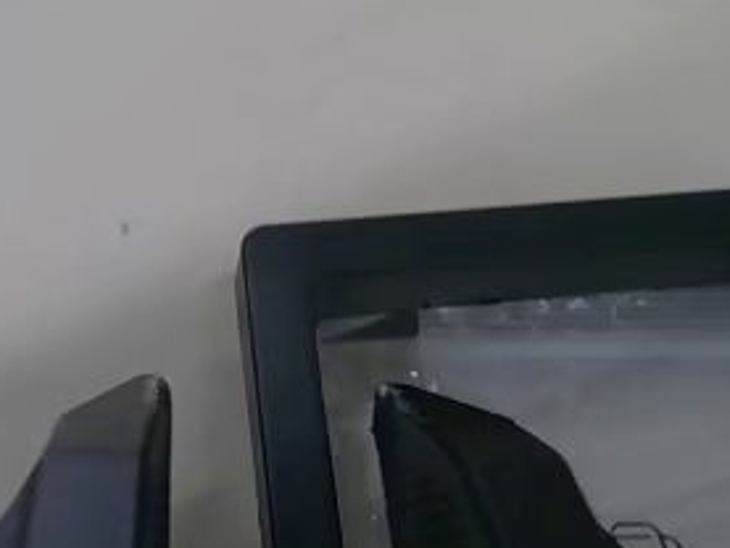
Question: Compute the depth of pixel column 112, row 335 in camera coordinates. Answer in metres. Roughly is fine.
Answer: About 0.11 metres.

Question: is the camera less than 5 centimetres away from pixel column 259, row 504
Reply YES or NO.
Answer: NO

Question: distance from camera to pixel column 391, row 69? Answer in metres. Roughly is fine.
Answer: Roughly 0.14 metres.

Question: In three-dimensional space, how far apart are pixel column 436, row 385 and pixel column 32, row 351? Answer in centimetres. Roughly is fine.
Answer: Approximately 5 centimetres.

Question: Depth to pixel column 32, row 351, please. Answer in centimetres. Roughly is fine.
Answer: I'd say 11 centimetres.

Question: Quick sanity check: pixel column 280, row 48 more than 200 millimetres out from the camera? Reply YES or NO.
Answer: NO

